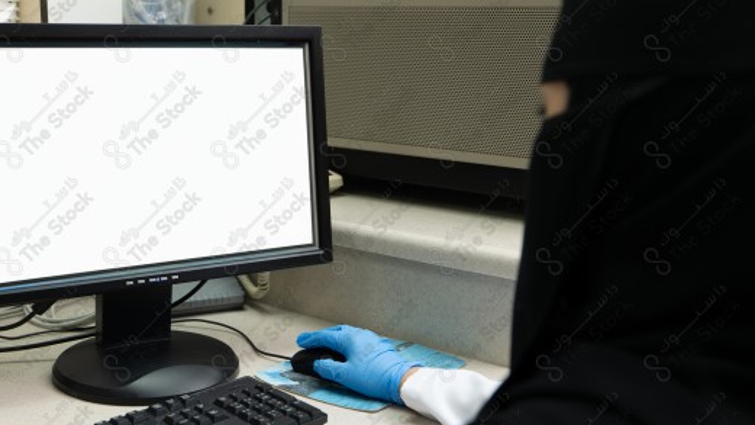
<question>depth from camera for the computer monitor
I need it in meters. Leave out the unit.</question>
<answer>1.5</answer>
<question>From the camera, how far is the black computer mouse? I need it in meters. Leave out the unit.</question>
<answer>1.6</answer>
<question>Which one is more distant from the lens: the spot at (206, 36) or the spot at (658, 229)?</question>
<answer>spot at (206, 36)</answer>
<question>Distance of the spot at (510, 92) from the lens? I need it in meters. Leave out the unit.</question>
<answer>1.7</answer>
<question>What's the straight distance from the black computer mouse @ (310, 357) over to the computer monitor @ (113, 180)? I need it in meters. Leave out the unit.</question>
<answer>0.3</answer>
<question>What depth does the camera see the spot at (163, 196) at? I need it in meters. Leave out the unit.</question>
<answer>1.5</answer>
